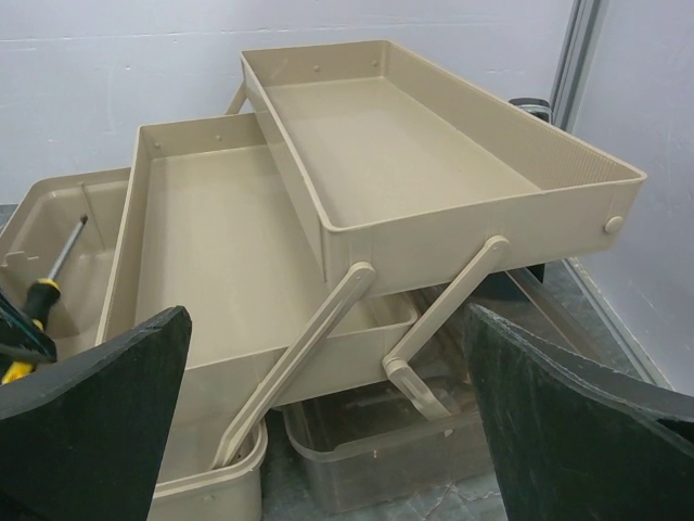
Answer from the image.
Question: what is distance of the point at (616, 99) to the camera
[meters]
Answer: Roughly 0.55 m.

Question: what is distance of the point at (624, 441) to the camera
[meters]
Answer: Roughly 0.07 m.

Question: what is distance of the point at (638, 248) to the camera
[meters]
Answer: Roughly 0.52 m.

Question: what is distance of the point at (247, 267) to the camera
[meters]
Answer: Roughly 0.35 m.

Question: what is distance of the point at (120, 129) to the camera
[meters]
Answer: Roughly 0.65 m.

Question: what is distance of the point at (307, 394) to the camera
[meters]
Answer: Roughly 0.25 m.

